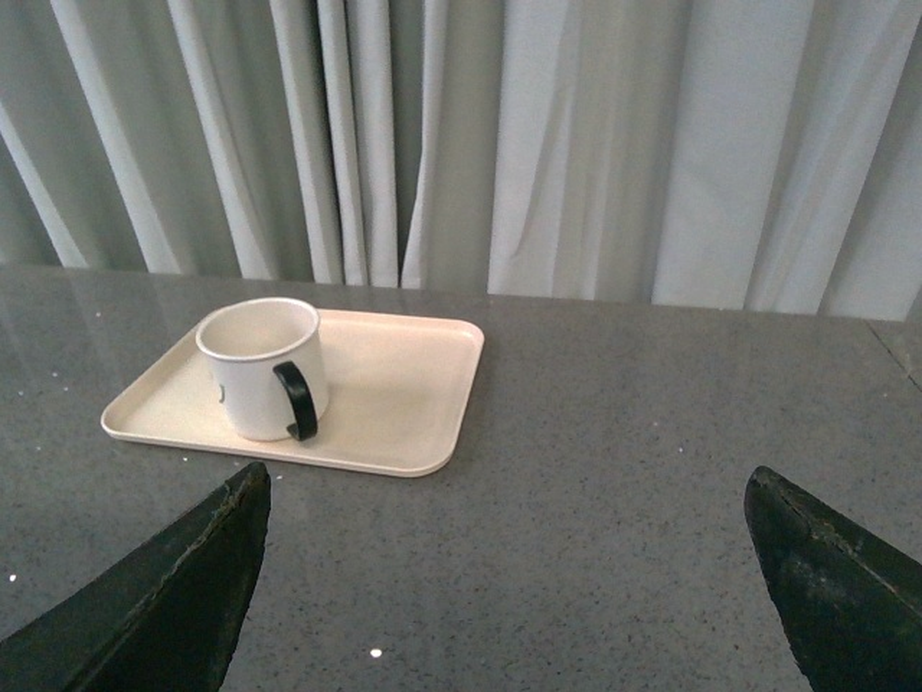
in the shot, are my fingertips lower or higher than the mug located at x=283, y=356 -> lower
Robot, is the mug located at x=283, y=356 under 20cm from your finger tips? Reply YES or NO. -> NO
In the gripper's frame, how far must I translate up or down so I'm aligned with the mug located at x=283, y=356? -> down: 14.2cm
